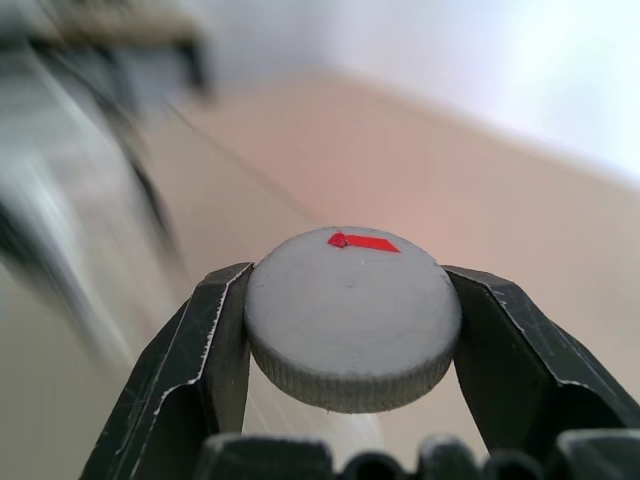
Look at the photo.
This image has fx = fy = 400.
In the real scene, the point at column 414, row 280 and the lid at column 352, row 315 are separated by 19 mm, point to point.
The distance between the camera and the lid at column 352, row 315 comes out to 81 mm.
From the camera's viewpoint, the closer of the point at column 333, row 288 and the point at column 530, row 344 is the point at column 530, row 344.
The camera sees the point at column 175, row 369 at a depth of 61 mm.
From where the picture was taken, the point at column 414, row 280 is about 90 mm away.
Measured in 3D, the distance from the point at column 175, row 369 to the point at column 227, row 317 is 16 mm.
